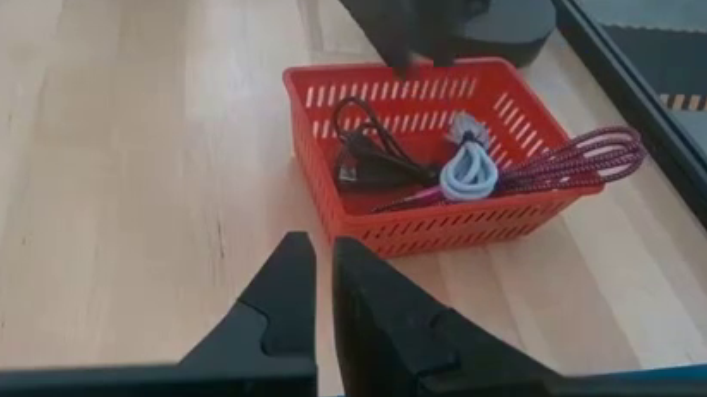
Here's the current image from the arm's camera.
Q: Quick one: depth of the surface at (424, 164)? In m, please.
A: 0.374 m
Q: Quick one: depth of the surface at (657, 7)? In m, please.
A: 2.669 m
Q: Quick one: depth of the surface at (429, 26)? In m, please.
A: 0.270 m
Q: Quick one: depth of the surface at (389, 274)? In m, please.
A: 0.088 m
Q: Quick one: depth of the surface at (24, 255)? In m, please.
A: 0.266 m
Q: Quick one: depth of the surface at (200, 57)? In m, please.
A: 0.396 m
